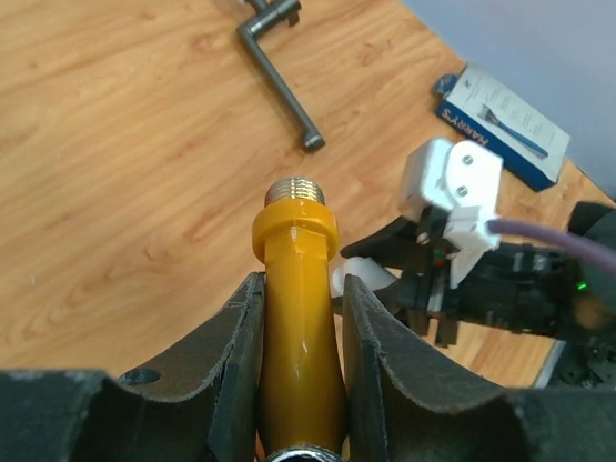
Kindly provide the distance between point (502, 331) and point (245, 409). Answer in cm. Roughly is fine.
approx. 52 centimeters

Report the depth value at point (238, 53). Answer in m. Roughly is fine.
approx. 0.59 meters

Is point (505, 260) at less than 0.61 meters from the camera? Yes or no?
yes

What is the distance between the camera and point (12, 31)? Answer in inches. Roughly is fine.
approx. 20 inches

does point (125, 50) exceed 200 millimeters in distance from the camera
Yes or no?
yes

